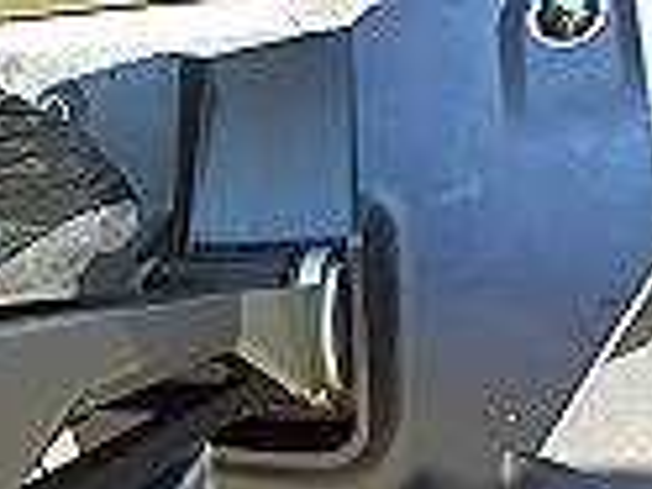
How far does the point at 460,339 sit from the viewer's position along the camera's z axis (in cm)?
38.6

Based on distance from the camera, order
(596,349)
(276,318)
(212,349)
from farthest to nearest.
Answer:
(596,349)
(276,318)
(212,349)

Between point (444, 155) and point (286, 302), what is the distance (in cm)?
20.1

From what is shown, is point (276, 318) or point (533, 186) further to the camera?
point (533, 186)

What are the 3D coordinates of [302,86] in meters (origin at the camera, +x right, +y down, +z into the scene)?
(-0.026, -0.167, 0.502)

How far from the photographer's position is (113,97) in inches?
21.32

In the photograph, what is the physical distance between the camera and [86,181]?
0.279 m

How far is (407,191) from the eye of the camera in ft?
1.370

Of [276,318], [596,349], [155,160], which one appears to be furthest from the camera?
[155,160]

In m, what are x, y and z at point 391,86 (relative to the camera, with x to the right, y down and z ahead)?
(0.059, -0.145, 0.441)

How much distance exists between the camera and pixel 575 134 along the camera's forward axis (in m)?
0.390

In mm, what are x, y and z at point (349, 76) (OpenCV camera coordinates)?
(23, -169, 478)

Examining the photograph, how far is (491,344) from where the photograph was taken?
0.381 m

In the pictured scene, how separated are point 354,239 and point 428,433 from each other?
166 mm

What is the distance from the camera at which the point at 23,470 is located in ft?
0.493

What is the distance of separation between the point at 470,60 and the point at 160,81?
0.334 metres

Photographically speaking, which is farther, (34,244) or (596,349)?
(596,349)

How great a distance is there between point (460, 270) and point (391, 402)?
120mm

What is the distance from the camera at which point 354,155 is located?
45.2 centimetres

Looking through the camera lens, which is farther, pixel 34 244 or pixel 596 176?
pixel 596 176

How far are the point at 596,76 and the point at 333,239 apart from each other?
0.251 m

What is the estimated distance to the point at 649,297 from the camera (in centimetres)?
37.0

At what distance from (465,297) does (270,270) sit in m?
0.159
